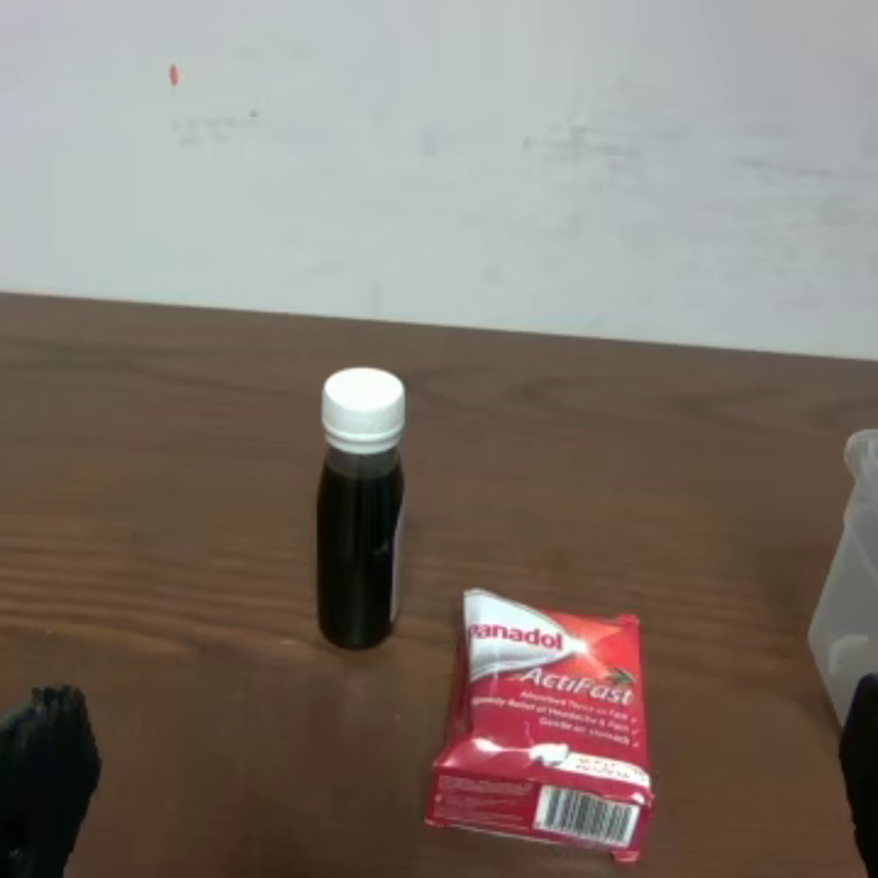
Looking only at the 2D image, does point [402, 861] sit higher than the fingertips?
No.
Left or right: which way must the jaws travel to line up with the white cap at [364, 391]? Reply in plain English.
Horizontally, the white cap at [364, 391] is offset from the gripper to the left.
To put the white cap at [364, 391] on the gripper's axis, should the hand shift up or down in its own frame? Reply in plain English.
In the gripper frame, the vertical direction toward the white cap at [364, 391] is down.
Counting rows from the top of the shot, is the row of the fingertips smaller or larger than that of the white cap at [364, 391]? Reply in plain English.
The row number is larger for the fingertips.
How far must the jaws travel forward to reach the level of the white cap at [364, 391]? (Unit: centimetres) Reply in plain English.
Along the tool axis, the white cap at [364, 391] sits beyond the tool tip by 18.9 centimetres.
